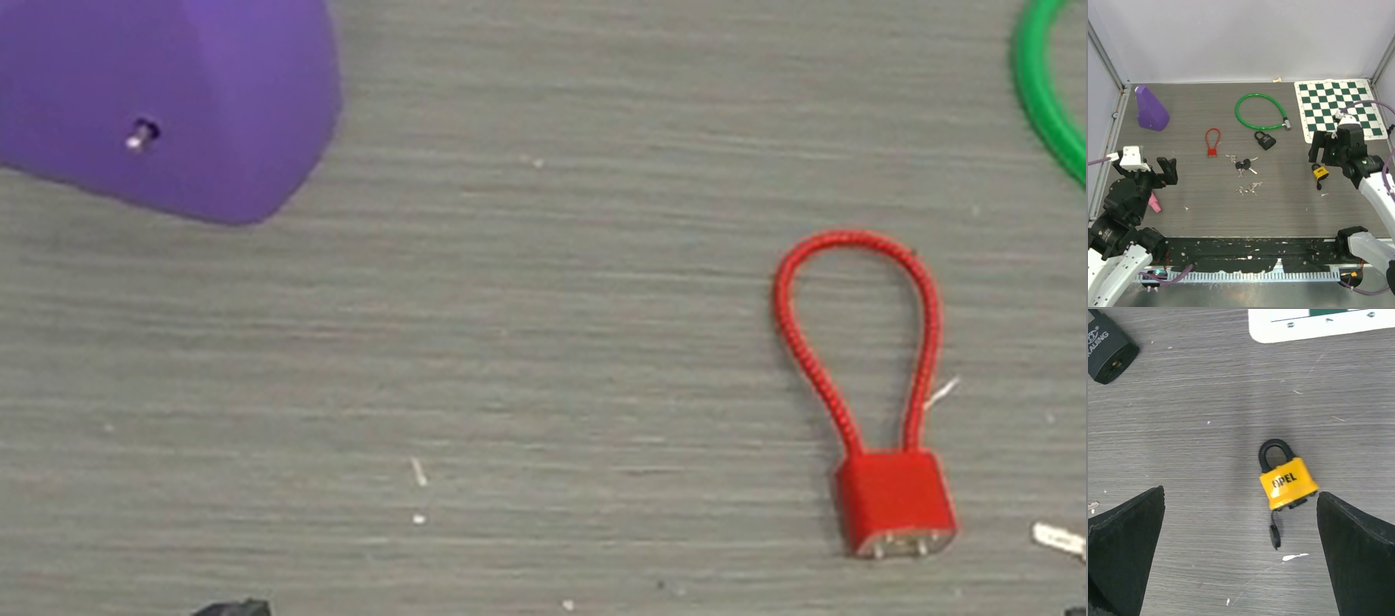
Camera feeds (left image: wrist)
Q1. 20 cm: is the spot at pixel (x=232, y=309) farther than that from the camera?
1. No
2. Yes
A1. 2. Yes

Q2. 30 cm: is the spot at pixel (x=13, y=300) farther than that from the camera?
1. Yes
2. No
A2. 1. Yes

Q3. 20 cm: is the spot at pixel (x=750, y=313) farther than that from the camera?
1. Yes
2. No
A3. 1. Yes

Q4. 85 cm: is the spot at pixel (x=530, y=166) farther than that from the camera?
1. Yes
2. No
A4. 2. No

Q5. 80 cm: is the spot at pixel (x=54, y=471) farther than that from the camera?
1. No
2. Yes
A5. 1. No

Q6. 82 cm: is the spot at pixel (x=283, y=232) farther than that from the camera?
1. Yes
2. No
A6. 2. No

